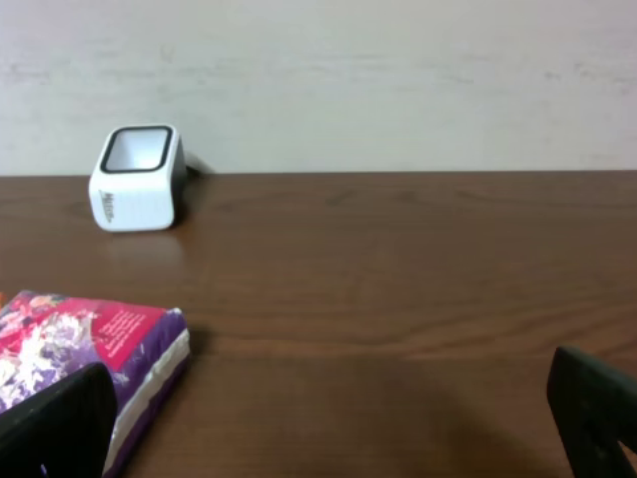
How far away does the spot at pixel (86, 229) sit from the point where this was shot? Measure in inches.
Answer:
19.4
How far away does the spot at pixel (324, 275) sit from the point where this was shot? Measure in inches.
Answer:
16.0
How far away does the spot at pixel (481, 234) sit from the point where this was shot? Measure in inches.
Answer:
18.1
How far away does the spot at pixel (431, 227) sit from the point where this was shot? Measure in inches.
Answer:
18.7
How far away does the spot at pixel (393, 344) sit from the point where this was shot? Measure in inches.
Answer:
12.9
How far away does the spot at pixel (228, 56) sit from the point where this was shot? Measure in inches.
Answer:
21.2
